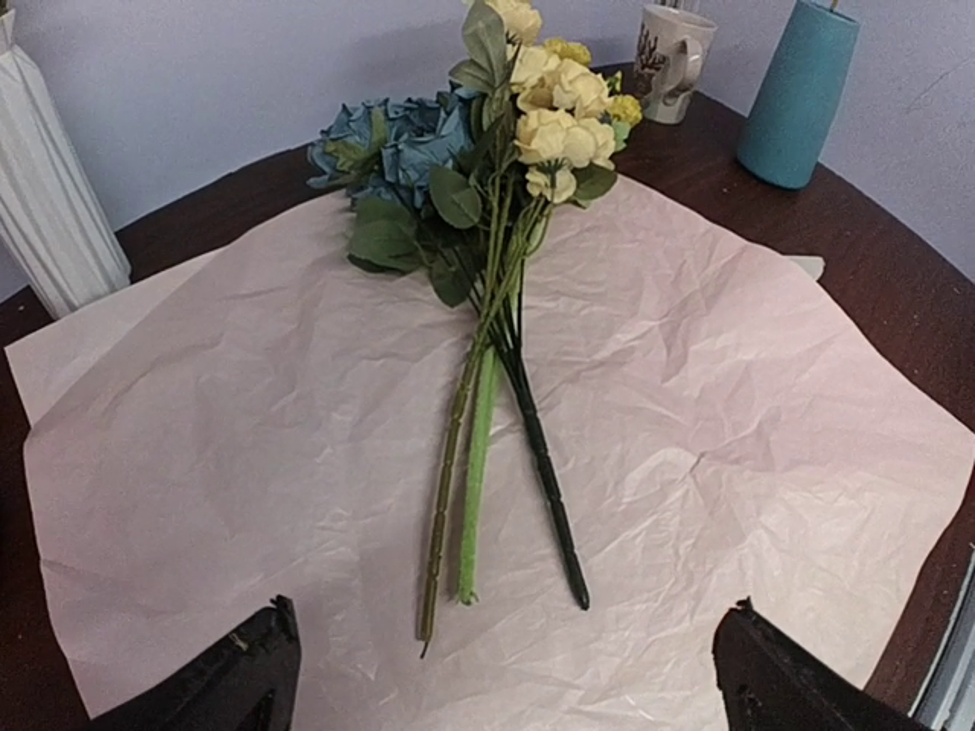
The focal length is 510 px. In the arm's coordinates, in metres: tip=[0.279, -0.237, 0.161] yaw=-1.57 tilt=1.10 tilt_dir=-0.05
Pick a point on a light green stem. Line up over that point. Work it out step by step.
Light green stem: pixel (489, 361)
Going straight down, the gripper lands at: (479, 687)
Offset right in the image ≈ -0.001 m
Offset up in the image ≈ 0.181 m
Image right, in the arm's axes = (cos(yaw), sin(yaw)) = (cos(-1.57), sin(-1.57)) = (0.001, -1.000)
Image up, in the arm's axes = (-sin(yaw), cos(yaw)) = (1.000, 0.001)
Move = offset right * image right + offset up * image up = -0.001 * (0.001, -1.000) + 0.181 * (1.000, 0.001) = (0.181, 0.001) m
New position = tip + move = (0.279, -0.237) + (0.181, 0.001) = (0.460, -0.236) m
Length of the move = sqrt(0.181^2 + 0.001^2) = 0.181 m
Lined up already (within 0.02 m)? 0.181 >= 0.02, so no
